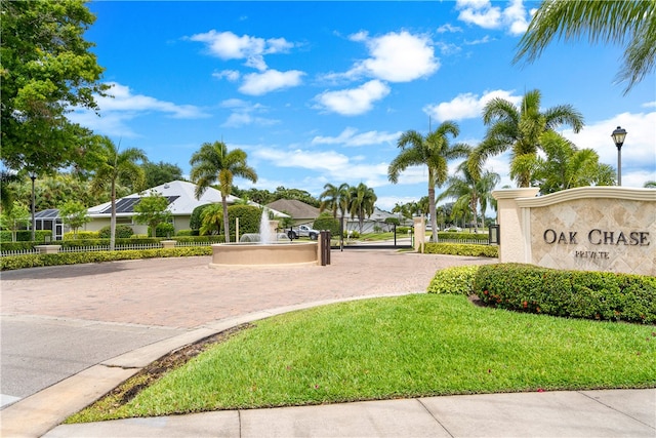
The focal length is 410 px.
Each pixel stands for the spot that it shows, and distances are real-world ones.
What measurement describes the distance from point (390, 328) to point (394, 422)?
2.36 metres

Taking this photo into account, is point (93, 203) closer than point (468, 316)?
No

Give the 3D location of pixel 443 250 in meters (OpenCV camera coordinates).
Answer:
(6.97, 1.92, 24.72)

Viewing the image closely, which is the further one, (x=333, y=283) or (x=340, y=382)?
(x=333, y=283)

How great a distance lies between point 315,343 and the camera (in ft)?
17.3

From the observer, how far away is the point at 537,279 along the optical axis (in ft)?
22.2

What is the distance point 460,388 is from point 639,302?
155 inches

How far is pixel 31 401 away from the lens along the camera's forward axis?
13.1 feet

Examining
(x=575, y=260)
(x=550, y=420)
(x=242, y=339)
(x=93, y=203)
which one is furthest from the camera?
(x=93, y=203)

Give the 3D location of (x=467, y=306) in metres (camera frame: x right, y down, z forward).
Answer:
(2.46, 1.53, 7.18)

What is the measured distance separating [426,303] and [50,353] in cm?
580

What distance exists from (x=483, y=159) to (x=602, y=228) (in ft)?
51.8

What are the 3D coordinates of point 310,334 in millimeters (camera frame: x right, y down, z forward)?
(-249, 1610, 5684)

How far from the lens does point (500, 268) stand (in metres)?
7.41

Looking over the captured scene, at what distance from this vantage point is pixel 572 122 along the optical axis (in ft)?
69.6

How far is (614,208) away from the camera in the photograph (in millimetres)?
7477

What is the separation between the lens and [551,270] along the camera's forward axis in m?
6.95

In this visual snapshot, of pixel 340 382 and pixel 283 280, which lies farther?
pixel 283 280

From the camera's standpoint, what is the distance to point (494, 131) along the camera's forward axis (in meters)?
21.7

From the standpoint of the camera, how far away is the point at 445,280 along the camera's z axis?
867 cm

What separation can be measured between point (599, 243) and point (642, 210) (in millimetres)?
888

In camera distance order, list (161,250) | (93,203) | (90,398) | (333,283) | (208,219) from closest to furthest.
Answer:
1. (90,398)
2. (333,283)
3. (161,250)
4. (208,219)
5. (93,203)

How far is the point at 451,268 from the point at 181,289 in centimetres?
721
